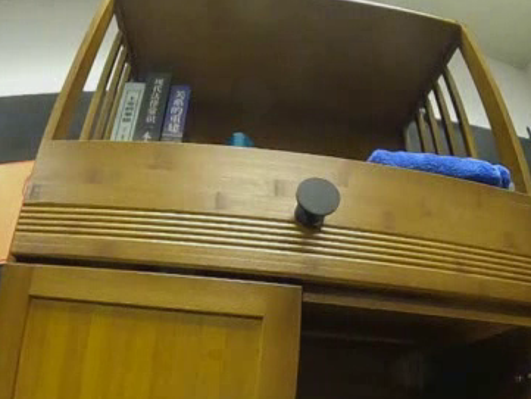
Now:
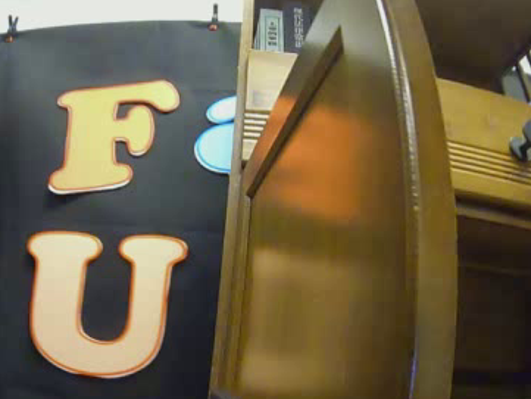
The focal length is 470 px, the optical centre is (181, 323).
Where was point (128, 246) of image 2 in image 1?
hidden
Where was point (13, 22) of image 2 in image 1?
out of view
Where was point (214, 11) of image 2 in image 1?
hidden
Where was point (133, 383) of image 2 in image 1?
out of view
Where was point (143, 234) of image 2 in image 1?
hidden
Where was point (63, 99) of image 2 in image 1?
out of view
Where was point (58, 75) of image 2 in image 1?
out of view
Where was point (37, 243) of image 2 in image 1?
out of view
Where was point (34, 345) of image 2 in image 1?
out of view
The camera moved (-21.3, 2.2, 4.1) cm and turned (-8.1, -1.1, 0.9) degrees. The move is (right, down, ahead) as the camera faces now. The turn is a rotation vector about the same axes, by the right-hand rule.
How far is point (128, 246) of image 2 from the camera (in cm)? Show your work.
Match in image 1: hidden, so can't triangulate
Depth by eye ≈ 91.3 cm
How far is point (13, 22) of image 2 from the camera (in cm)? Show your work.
Match in image 1: out of view, so can't triangulate
Depth by eye ≈ 104.6 cm
